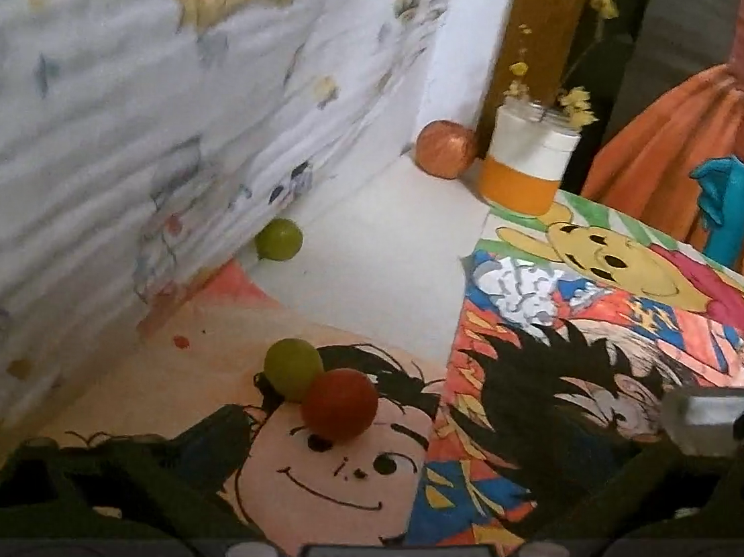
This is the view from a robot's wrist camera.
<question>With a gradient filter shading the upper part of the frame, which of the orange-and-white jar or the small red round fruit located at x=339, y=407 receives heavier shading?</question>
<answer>the orange-and-white jar</answer>
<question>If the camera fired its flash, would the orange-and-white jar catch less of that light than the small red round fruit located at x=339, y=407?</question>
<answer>yes</answer>
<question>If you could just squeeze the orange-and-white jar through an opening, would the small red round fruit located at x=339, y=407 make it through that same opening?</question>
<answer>yes</answer>
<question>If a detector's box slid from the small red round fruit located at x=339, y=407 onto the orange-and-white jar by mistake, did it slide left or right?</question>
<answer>right</answer>
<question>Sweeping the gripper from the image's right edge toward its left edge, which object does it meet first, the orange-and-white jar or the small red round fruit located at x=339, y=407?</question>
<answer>the orange-and-white jar</answer>
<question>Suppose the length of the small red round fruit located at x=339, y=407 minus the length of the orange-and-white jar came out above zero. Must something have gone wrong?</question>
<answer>yes</answer>
